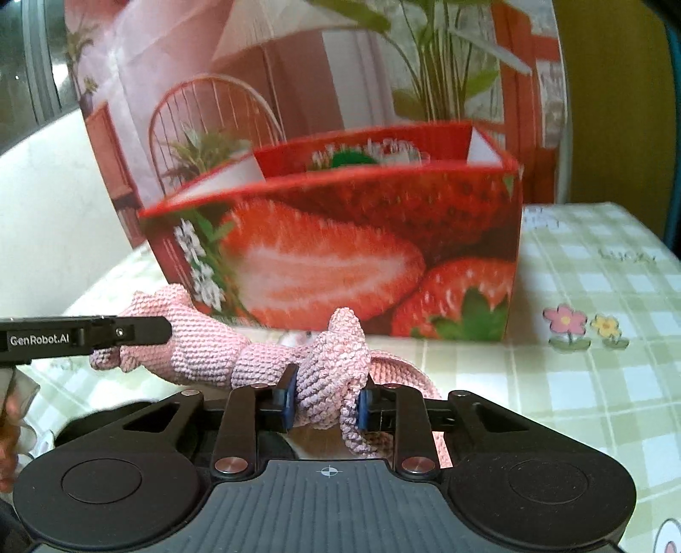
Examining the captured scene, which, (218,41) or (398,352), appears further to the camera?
(218,41)

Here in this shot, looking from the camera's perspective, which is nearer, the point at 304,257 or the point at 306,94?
the point at 304,257

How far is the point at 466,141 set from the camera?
1.048 ft

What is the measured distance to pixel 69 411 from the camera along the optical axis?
0.780 ft

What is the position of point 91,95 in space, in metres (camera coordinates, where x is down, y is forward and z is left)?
(-0.621, 0.624, 0.722)

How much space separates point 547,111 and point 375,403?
0.526 metres

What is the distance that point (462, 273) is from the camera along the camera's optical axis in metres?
0.188

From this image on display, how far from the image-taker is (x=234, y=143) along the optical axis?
576mm

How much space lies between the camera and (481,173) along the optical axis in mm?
146

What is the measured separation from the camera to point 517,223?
0.155 meters

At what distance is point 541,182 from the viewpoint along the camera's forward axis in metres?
0.432

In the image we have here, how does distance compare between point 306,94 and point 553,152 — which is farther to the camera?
point 306,94

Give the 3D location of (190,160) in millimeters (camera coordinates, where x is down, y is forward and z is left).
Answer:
(-315, 640, 313)

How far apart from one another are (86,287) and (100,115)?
0.639 meters

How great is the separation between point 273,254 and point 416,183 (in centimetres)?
11.5

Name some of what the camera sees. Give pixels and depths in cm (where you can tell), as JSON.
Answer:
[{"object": "red strawberry-print box", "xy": [341, 255], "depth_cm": 21.1}, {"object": "green checked cloth", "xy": [596, 383]}]

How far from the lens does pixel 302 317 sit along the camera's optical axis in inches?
10.28

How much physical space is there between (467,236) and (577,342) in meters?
0.132
